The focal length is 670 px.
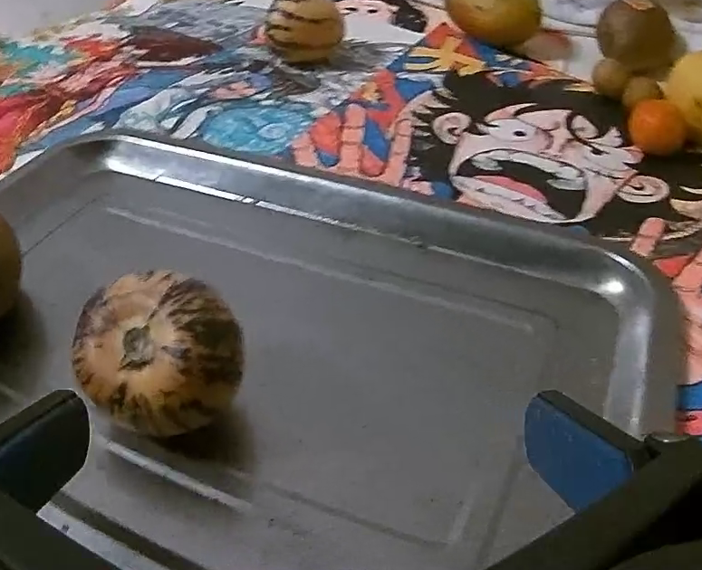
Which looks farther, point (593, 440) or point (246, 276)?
point (246, 276)

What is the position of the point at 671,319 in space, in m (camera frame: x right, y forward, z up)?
(0.122, 0.238, -0.015)

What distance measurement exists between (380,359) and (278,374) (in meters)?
0.037

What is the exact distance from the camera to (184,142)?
0.335 meters

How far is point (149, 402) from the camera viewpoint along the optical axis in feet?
0.597

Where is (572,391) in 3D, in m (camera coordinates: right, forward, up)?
(0.078, 0.228, -0.038)

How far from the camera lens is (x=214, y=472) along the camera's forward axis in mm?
203

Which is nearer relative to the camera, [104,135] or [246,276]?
[246,276]

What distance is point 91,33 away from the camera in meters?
0.462

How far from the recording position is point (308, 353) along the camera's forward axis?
0.802ft

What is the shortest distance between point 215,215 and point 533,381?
6.37 inches

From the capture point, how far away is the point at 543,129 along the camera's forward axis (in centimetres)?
37.7

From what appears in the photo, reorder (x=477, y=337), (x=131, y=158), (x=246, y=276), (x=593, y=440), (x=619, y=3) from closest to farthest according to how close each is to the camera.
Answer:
(x=593, y=440) < (x=477, y=337) < (x=246, y=276) < (x=131, y=158) < (x=619, y=3)

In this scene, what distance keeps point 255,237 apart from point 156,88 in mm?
164

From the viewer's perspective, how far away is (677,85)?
1.170 feet

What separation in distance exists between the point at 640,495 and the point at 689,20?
0.500 m

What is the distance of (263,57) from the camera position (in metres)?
0.453

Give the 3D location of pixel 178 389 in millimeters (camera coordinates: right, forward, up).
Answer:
(-47, 181, -29)

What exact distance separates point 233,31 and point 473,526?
0.414 m

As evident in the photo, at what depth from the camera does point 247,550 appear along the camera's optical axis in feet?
0.595

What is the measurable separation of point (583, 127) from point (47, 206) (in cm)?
30.3

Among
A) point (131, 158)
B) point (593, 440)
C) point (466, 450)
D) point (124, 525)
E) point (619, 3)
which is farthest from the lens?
point (619, 3)
